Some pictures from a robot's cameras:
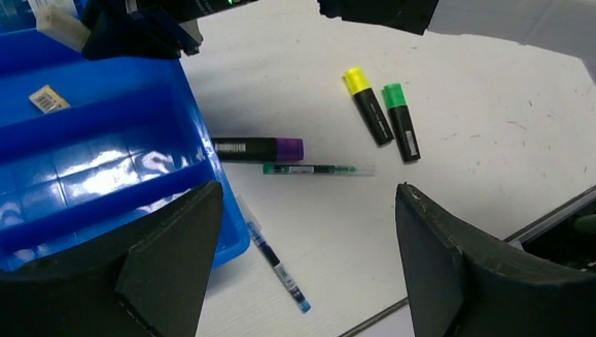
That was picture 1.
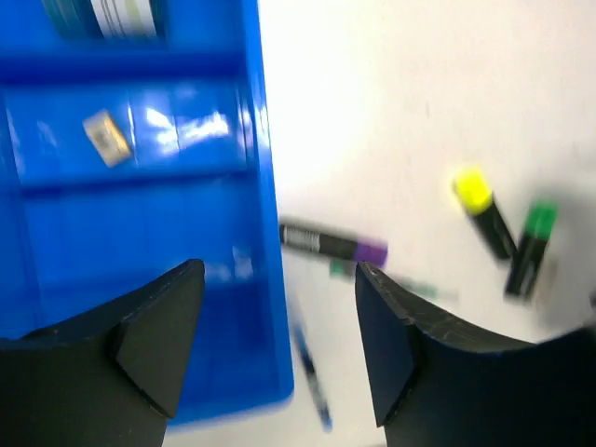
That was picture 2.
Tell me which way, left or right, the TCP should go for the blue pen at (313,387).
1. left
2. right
2.

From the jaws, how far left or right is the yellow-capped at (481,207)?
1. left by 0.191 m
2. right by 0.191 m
2.

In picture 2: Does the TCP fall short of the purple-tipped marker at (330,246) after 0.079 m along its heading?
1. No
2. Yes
2.

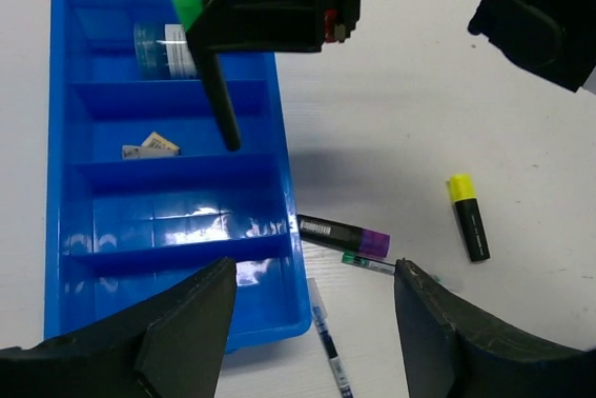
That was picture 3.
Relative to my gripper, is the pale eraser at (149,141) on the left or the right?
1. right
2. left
2.

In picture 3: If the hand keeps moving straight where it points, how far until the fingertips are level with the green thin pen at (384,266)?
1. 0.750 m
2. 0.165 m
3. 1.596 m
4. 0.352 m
2.

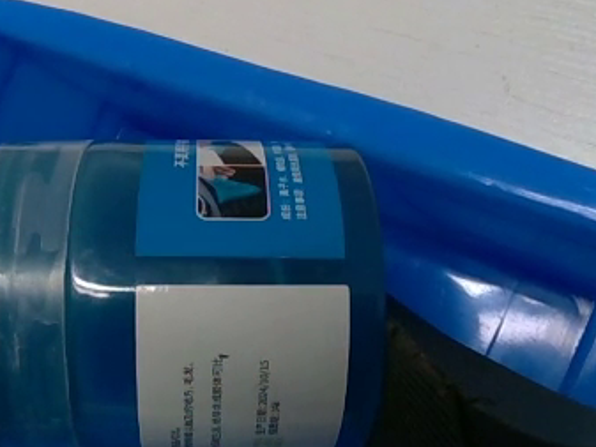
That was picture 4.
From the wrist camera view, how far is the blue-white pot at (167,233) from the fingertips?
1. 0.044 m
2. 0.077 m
1.

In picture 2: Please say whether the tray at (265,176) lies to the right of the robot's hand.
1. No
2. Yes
1.

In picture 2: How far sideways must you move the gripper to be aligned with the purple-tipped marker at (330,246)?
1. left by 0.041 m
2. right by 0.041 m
2.

